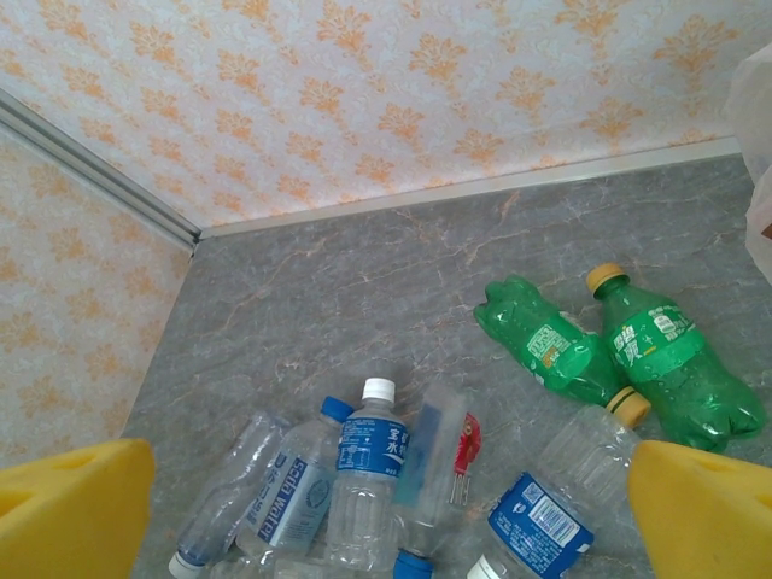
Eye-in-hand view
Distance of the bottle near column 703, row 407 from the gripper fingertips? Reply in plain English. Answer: Approximately 30.8 centimetres.
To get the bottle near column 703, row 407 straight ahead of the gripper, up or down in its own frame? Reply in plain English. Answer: Go down.
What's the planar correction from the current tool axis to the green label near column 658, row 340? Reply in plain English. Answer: Shift 19.3 centimetres right and 11.2 centimetres down.
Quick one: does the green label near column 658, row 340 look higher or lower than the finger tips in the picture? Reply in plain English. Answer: In the picture, the green label near column 658, row 340 appears higher than the finger tips.
